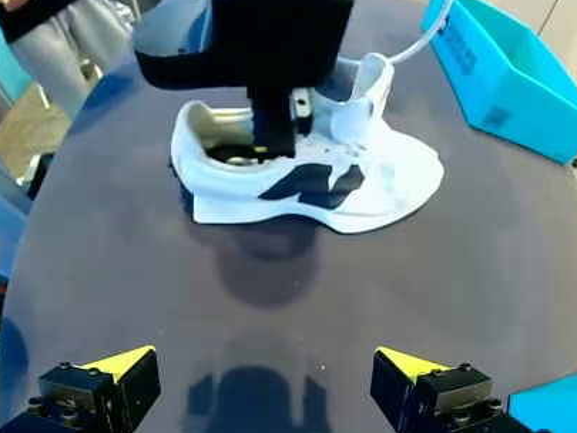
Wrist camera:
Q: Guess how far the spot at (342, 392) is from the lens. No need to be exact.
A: 0.25 metres
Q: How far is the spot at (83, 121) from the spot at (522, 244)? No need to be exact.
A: 0.68 metres
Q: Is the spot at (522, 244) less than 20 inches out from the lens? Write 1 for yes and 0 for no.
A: 1
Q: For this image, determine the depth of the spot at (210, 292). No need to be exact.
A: 0.28 metres
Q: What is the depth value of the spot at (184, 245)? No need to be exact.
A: 0.30 metres
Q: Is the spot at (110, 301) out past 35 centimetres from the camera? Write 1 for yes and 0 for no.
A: 0
